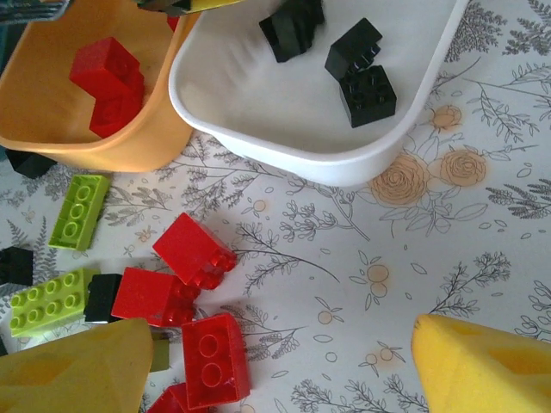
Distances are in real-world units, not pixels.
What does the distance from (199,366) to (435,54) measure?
0.22 metres

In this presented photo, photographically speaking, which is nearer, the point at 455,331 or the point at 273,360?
the point at 455,331

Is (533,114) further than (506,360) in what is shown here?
Yes

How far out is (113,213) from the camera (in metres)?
0.28

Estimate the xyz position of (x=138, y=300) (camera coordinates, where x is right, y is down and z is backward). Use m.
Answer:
(-0.088, 0.060, -0.211)

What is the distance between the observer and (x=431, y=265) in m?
0.20

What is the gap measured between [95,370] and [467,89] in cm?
26.4

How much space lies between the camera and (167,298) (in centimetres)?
20.6

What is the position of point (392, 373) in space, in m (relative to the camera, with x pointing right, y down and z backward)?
(0.064, 0.094, -0.188)

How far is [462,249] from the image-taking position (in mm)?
200

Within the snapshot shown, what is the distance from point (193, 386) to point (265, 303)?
0.210ft

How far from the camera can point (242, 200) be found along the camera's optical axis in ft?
0.82

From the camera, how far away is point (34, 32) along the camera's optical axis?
290 mm

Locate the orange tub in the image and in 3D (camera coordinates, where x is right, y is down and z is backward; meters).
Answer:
[51,112], at (-0.209, -0.087, -0.306)

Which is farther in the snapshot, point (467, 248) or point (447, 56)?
point (447, 56)

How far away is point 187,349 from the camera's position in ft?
0.66

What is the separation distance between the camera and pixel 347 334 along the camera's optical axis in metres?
0.20

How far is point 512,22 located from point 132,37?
1.116 feet
